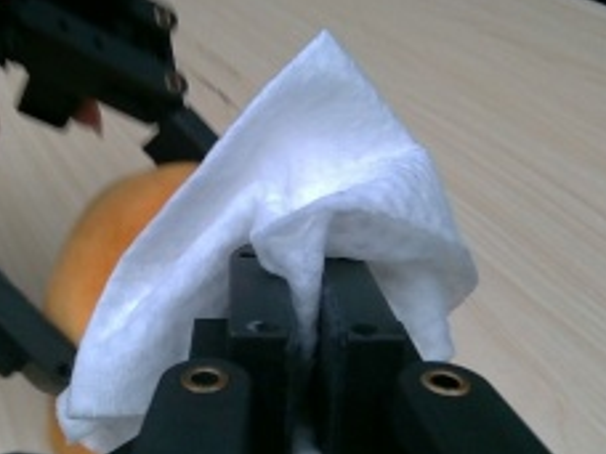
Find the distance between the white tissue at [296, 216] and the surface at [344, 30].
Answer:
16.5 in
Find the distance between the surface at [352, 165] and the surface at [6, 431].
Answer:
7.9 in
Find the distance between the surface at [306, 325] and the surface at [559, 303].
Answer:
9.2 in
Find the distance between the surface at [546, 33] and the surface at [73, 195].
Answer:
15.1 in
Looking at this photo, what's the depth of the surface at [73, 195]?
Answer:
12.8 in
